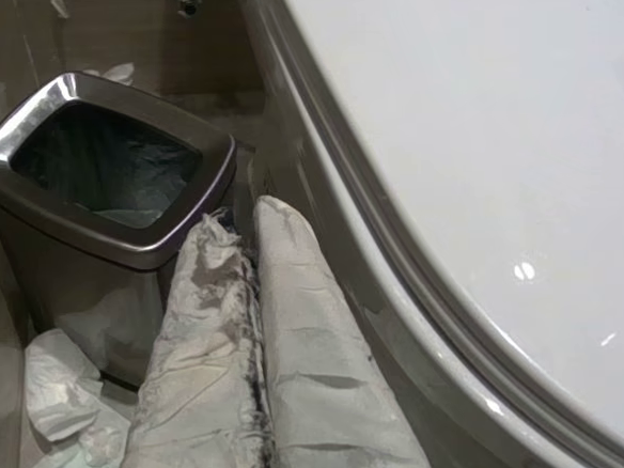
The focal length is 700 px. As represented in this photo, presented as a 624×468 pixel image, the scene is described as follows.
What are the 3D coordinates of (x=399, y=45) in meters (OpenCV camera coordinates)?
(0.056, -0.130, 0.510)

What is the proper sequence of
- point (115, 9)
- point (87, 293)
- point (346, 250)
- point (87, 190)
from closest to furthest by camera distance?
point (346, 250), point (87, 293), point (87, 190), point (115, 9)

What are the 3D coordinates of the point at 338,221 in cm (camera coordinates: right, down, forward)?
(1.4, -0.8, 47.7)

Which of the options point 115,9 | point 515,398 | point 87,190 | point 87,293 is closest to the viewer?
point 515,398

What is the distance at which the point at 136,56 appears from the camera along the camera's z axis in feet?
3.428

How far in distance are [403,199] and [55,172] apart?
422mm

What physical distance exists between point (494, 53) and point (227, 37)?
1.995ft

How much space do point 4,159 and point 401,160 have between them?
374mm

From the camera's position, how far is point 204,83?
43.76 inches

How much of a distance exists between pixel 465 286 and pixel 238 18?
0.720m

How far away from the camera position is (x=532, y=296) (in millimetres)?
402

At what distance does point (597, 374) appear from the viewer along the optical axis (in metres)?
0.382

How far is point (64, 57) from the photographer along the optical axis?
101.8cm

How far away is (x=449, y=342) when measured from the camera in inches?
16.25

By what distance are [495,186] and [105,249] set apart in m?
0.309

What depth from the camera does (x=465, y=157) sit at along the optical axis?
45.5 centimetres

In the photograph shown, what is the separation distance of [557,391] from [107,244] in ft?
1.169

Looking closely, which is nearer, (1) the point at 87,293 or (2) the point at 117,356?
(1) the point at 87,293

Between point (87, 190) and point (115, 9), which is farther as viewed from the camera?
point (115, 9)

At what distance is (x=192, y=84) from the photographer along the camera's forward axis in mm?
1108

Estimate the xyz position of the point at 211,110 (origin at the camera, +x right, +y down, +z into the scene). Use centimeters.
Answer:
(-16.6, -19.8, 112.3)

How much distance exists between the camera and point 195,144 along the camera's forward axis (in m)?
0.664

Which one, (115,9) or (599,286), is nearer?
(599,286)
